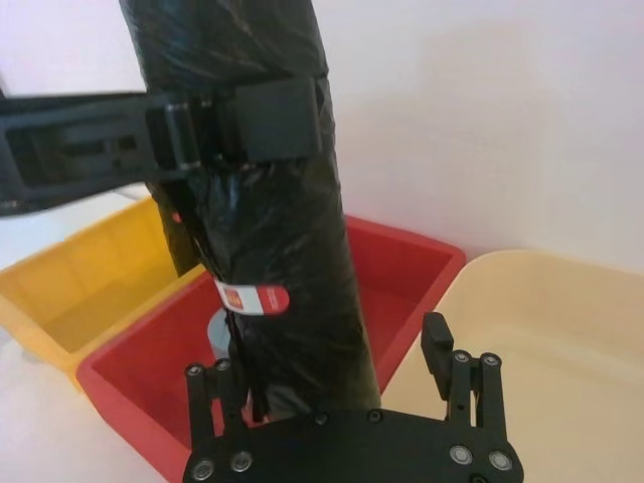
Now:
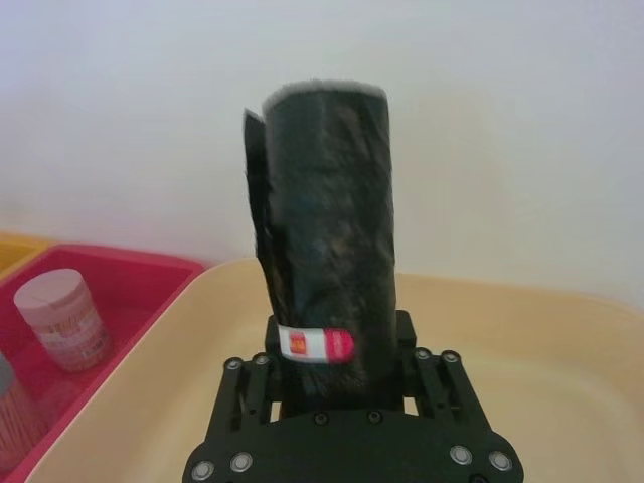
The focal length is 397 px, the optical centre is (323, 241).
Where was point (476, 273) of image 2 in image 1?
out of view
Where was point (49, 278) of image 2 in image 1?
hidden
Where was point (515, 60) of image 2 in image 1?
out of view
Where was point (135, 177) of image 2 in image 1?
[400, 145]
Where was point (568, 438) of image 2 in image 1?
out of view
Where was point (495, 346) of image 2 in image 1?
out of view
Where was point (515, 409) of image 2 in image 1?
out of view
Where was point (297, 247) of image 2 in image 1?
moved
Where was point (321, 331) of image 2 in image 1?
moved
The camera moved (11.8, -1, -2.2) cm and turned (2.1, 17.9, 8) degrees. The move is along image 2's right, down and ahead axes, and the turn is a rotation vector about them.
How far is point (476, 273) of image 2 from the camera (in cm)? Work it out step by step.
Match in image 1: out of view, so can't triangulate
Estimated depth ≈ 30.5 cm
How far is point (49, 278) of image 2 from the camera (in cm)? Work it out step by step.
Match in image 1: hidden, so can't triangulate
Estimated depth ≈ 32.9 cm
